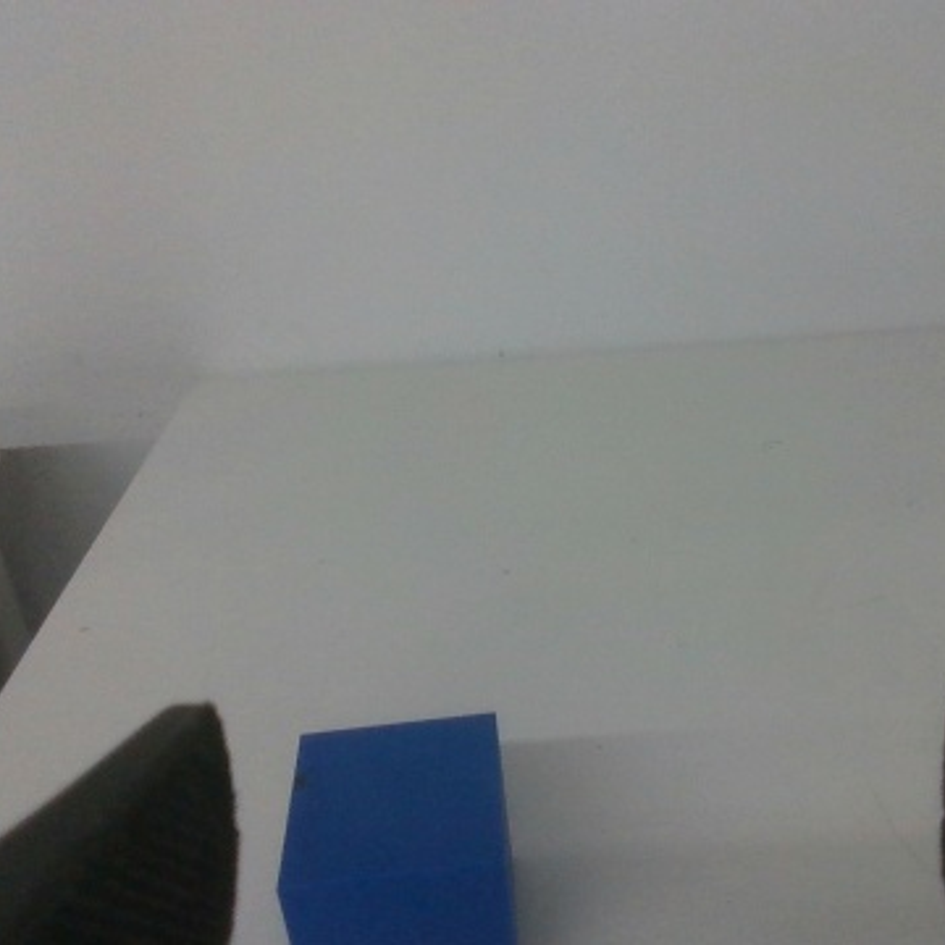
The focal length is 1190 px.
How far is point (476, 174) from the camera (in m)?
0.61
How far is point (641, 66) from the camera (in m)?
0.58
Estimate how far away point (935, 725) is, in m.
0.37
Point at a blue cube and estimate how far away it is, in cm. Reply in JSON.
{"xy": [397, 828], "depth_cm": 28.0}
